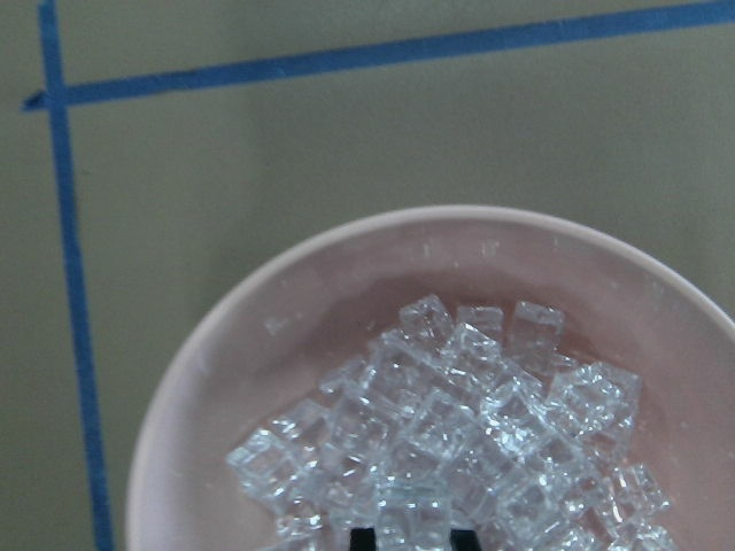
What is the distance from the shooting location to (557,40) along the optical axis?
0.24 meters

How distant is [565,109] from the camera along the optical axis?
0.24 metres

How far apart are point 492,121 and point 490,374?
0.12m

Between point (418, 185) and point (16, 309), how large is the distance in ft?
0.69

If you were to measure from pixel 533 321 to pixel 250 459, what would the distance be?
0.13m

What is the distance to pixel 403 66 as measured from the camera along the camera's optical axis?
0.25 metres

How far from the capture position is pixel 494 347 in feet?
0.68

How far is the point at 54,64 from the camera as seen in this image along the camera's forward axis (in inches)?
10.30

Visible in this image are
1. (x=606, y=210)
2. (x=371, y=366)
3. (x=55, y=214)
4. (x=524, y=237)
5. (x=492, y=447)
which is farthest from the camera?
(x=55, y=214)

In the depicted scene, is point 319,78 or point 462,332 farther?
point 319,78

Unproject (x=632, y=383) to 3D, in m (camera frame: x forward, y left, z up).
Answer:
(0.199, -0.099, -0.041)

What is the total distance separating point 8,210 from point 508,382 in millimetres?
254

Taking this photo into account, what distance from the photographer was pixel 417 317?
220mm

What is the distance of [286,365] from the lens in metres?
0.22

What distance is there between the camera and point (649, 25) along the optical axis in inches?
9.31

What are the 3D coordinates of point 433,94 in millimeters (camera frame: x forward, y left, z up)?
(245, -30, 83)

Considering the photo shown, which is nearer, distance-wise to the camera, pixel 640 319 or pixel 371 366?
pixel 640 319

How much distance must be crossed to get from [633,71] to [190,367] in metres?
0.22

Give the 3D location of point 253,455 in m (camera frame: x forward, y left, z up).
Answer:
(0.218, 0.047, -0.074)

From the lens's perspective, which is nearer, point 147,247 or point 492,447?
point 492,447

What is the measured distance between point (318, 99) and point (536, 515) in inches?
7.80

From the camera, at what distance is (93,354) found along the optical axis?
0.27m

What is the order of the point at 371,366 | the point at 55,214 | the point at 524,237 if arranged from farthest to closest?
the point at 55,214, the point at 371,366, the point at 524,237
